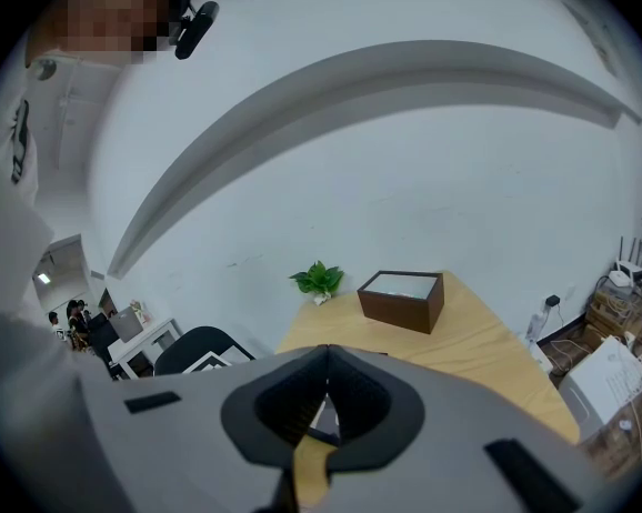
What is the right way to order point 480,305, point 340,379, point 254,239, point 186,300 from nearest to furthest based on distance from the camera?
point 340,379
point 480,305
point 254,239
point 186,300

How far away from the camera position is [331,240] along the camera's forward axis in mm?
631

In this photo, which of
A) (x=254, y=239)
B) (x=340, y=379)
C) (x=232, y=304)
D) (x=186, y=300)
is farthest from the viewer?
(x=186, y=300)

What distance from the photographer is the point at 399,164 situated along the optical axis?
1.617ft

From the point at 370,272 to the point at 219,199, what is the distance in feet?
2.462

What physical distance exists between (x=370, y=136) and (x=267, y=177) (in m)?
0.411

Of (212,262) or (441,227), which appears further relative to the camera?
(212,262)

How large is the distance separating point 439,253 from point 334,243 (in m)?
0.394

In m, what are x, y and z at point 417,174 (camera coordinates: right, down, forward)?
(0.320, -0.278, 0.486)

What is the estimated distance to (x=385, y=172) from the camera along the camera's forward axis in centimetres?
51.2

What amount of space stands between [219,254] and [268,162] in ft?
1.707

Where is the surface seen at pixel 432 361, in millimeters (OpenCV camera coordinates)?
(228, 215, 268)

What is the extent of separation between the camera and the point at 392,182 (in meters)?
0.516

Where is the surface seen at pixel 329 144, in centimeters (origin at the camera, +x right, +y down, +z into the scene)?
(2.7, -39.2, 53.0)

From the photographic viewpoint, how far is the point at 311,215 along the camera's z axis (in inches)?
24.51

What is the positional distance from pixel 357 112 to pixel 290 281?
0.709 m

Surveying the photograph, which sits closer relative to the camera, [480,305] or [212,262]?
[480,305]

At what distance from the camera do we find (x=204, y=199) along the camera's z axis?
0.729 meters

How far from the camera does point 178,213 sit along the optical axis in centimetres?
81.0

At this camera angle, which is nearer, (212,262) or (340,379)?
(340,379)

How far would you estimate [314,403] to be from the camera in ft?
0.267

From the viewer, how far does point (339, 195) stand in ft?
1.890

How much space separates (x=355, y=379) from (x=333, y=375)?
0.026 m
